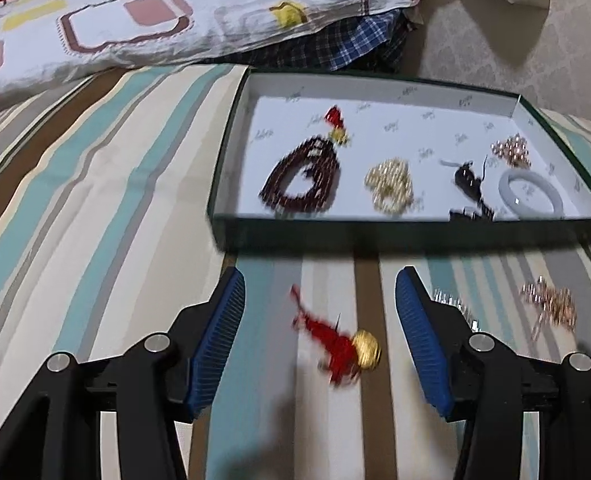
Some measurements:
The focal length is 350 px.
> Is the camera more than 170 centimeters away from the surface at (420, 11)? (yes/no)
No
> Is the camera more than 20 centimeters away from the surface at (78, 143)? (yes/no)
Yes
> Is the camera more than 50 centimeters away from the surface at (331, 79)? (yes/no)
No
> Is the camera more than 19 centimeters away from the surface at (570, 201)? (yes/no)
Yes
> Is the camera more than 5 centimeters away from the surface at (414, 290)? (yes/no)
Yes
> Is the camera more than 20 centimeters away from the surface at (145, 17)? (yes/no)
Yes
